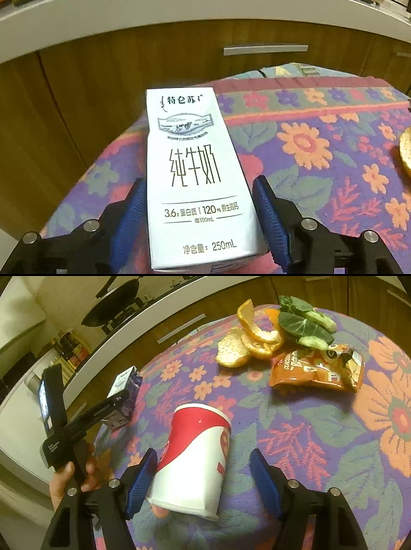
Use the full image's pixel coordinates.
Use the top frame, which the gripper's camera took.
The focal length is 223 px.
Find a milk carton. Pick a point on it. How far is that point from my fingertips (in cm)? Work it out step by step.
Where the fingertips would meet: at (201, 185), depth ≈ 13.1 cm
Milk carton: at (198, 176), depth ≈ 11.8 cm
Forward = object depth − fingertip depth = 11.8 − 13.1 = -1.3 cm
Right of the fingertips ≈ -0.1 cm
Down from the fingertips ≈ -0.8 cm
Total distance = √(forward² + right² + down²) = √((-1.3)² + (-0.1)² + (-0.8)²) = 1.5 cm
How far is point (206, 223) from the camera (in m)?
0.098
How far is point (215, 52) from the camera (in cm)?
27.4
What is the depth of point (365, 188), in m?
0.147
